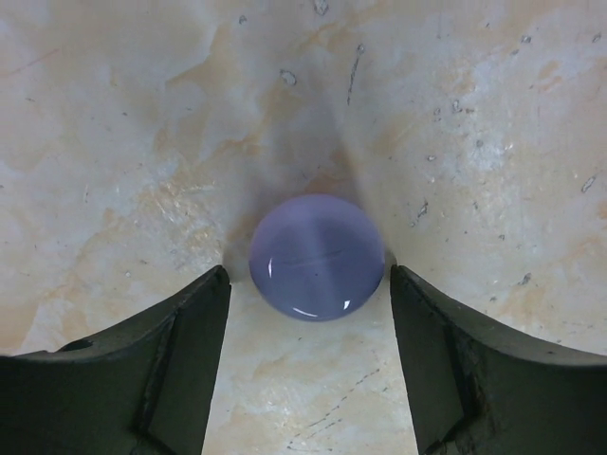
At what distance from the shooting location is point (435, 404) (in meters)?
0.09

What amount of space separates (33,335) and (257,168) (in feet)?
0.44

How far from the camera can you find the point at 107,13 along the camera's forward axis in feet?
0.39

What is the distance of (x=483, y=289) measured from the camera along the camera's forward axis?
153 millimetres

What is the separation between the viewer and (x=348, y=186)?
13.8cm

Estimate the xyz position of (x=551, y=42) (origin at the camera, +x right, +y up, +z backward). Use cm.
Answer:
(7.8, 6.0, -11.8)

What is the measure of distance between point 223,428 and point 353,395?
69 millimetres

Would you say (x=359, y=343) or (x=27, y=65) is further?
(x=359, y=343)

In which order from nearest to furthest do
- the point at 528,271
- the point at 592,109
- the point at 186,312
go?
the point at 186,312, the point at 592,109, the point at 528,271

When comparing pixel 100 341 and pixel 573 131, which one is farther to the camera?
pixel 573 131

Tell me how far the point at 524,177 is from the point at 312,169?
0.08 meters

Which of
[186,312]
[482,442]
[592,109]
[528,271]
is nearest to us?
[482,442]

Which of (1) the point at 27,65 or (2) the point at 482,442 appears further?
(1) the point at 27,65

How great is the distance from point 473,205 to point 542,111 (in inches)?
1.52

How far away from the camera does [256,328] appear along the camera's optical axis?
0.535 feet

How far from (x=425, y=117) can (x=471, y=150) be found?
0.02m

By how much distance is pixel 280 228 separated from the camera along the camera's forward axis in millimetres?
132

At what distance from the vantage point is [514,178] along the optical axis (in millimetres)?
135

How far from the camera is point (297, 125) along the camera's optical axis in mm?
130

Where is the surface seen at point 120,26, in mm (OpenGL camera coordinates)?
(-61, 66, -120)

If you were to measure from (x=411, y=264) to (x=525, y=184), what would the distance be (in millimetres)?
52

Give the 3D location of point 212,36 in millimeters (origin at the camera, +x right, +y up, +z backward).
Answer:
(-31, 63, -120)

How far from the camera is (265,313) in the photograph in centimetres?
16.0
